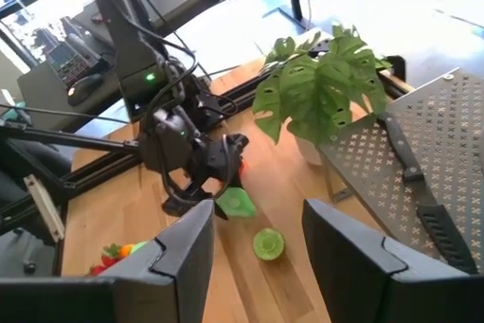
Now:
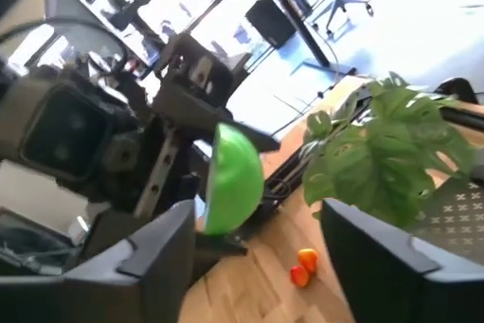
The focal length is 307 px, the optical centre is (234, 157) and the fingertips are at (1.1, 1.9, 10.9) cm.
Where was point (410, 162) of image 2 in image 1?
[342, 92]
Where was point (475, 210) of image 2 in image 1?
[370, 140]
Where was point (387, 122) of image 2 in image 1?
[337, 58]
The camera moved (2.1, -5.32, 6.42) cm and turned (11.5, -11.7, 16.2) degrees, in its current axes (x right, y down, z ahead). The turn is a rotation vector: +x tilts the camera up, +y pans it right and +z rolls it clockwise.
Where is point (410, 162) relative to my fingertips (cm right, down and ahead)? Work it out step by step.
Match in image 1: (342, 92)
Lens distortion: small
Corrected for the turn = (342, 92) rotated by (-11.5, 11.7, -16.2) degrees = (397, 113)
Disparity in y = 113 − 162 = -49 px
Pixels from centre = 113 − 157 = -44 px
Depth = (focal length × move down − pixels from centre × move ahead) ÷ disparity = (307 × (-5.32) − (-44) × 6.42) ÷ (-49) = (-1633.24 − (-282.48)) ÷ (-49) = -1350.76 ÷ (-49) = 27.6 cm
Right of the camera ≈ 16.0 cm
Down from the camera ≈ 0.5 cm
Offset = (right, down, depth) − fingertips = (16.0, 0.5, 27.6) − (1.1, 1.9, 10.9) = (14.9, -1.4, 16.7) cm
If I closed now, would that point be between the fingertips? no
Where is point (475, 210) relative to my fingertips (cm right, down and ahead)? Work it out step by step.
Match in image 1: (370, 140)
Lens distortion: small
Corrected for the turn = (370, 140) rotated by (-11.5, 11.7, -16.2) degrees = (449, 151)
Disparity in y = 151 − 210 = -59 px
Pixels from centre = 151 − 157 = -6 px
Depth = (focal length × move down − pixels from centre × move ahead) ÷ disparity = (307 × (-5.32) − (-6) × 6.42) ÷ (-59) = (-1633.24 − (-38.52)) ÷ (-59) = -1594.72 ÷ (-59) = 27.0 cm
Right of the camera ≈ 21.5 cm
Down from the camera ≈ 4.8 cm
Offset = (right, down, depth) − fingertips = (21.5, 4.8, 27.0) − (1.1, 1.9, 10.9) = (20.4, 2.9, 16.1) cm
If I closed now, would that point be between the fingertips? no
